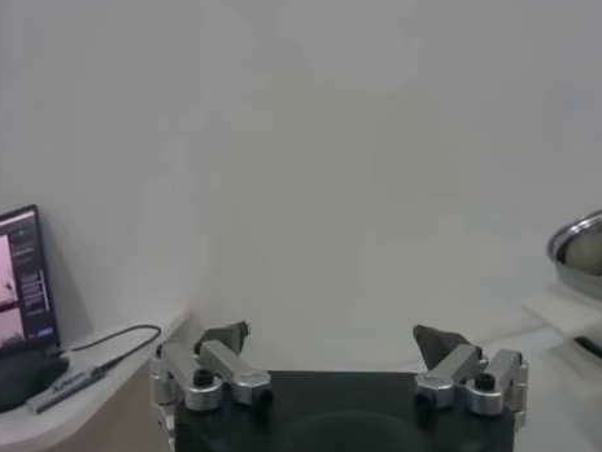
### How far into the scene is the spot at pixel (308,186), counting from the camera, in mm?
About 705 millimetres

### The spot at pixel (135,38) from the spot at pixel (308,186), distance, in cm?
About 37.9 centimetres

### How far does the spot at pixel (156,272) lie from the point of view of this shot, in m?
About 0.765 metres

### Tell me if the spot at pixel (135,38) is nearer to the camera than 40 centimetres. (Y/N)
N

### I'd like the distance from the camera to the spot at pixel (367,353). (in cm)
About 72.8 centimetres

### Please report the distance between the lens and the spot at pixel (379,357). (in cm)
About 72.6 centimetres

